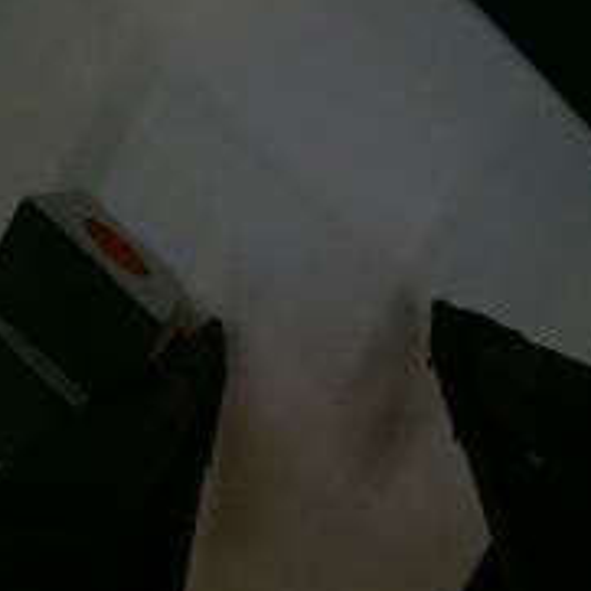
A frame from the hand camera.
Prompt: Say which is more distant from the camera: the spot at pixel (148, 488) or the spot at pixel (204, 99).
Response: the spot at pixel (204, 99)

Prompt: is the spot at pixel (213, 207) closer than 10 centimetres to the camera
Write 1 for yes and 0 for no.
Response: 0

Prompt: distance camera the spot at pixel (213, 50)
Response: approximately 15.8 centimetres

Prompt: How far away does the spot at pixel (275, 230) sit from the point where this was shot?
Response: approximately 16.5 centimetres

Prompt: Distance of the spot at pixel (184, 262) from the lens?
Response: approximately 16.6 centimetres

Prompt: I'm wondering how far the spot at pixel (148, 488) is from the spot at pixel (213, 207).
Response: approximately 8.9 centimetres

